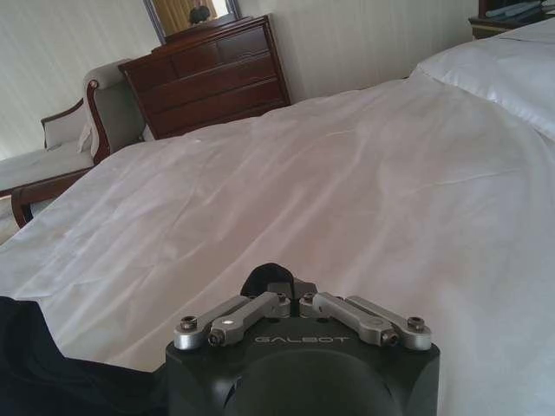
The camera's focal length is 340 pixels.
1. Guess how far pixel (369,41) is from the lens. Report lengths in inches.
108.0 in or so.
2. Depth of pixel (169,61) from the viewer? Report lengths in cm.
Its depth is about 244.6 cm.
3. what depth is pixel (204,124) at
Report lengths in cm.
266.0 cm or so.
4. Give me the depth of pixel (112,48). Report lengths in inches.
Somewhere near 112.2 in.
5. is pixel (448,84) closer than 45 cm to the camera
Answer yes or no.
No.
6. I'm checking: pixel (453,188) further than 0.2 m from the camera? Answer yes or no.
Yes.
